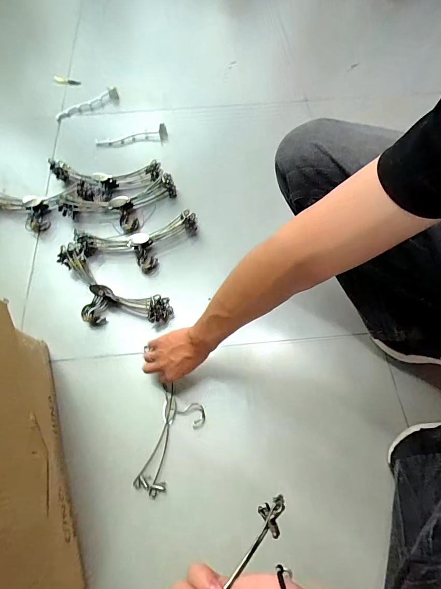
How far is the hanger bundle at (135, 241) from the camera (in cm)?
78.1
